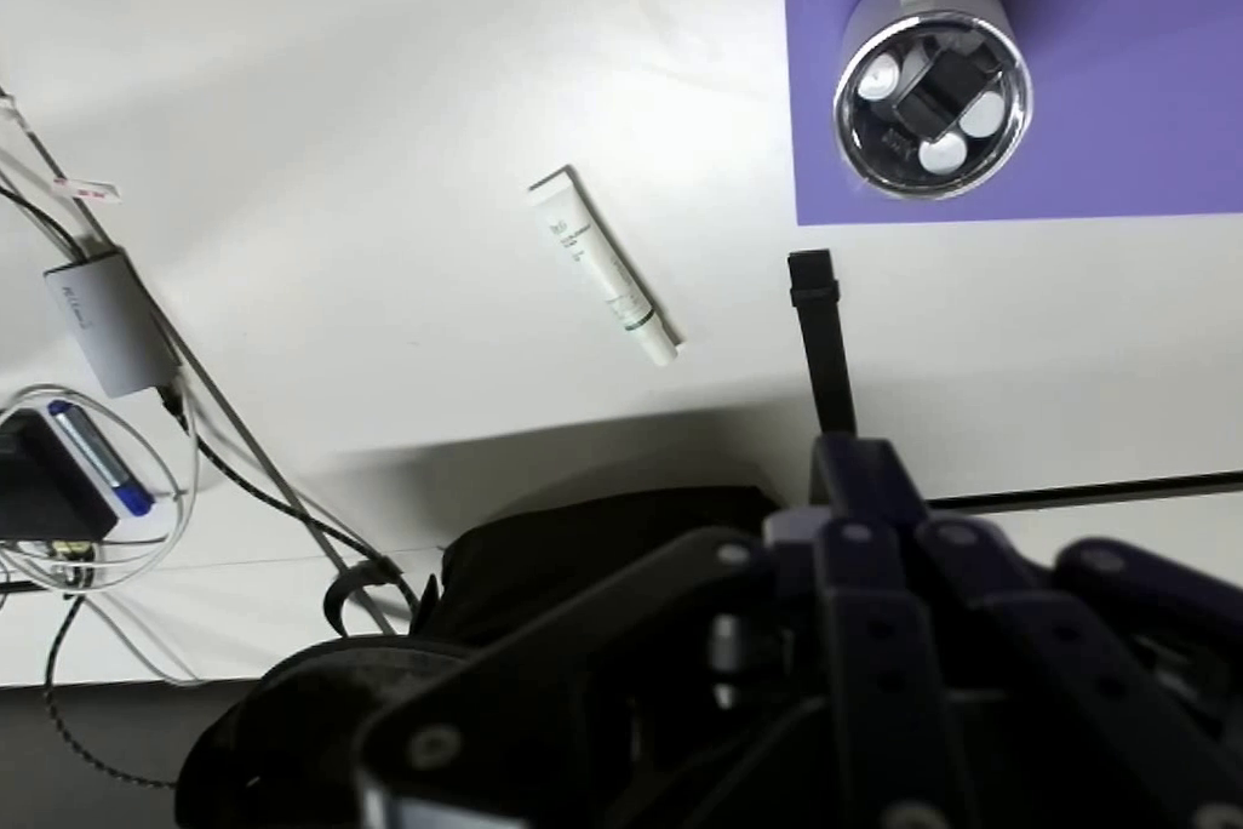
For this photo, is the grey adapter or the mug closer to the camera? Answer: the mug
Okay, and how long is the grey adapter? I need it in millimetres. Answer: ~100 millimetres
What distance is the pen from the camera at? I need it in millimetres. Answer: ~766 millimetres
